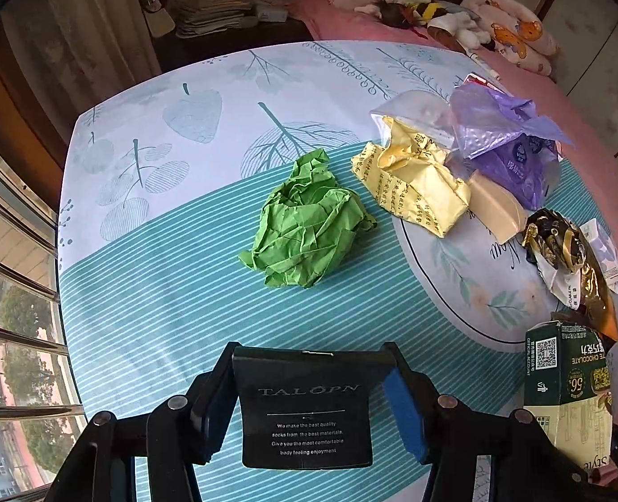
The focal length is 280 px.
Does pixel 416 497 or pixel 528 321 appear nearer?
pixel 416 497

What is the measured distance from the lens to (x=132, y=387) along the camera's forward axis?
0.408 feet

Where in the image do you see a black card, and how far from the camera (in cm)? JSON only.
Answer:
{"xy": [306, 415], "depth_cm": 10.2}

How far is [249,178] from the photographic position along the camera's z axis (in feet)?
0.624

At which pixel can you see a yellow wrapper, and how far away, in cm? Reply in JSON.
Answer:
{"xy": [414, 184], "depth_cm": 15.9}

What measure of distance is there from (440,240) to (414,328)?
6.8 cm

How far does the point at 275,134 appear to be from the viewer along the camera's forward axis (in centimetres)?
21.2

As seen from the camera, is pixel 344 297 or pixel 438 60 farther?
pixel 438 60

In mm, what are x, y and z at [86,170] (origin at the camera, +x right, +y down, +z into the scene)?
(-209, -82, 189)

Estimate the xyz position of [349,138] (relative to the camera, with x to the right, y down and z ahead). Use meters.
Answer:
(0.033, -0.095, 0.217)

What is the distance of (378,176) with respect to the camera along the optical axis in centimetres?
16.5

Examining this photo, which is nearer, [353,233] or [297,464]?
[297,464]

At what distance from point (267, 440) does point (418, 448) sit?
65 mm

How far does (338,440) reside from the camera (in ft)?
0.315

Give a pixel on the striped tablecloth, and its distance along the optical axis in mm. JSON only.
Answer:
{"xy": [156, 297], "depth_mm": 149}

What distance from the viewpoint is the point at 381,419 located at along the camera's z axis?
130 millimetres

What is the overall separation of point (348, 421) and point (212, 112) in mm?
259

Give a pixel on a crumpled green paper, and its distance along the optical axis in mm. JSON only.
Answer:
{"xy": [309, 227], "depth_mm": 134}

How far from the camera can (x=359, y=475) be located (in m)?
0.115

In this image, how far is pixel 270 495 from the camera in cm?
10.6

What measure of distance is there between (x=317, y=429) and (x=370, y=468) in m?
0.059

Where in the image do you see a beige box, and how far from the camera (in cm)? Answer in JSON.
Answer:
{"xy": [498, 208], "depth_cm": 17.0}
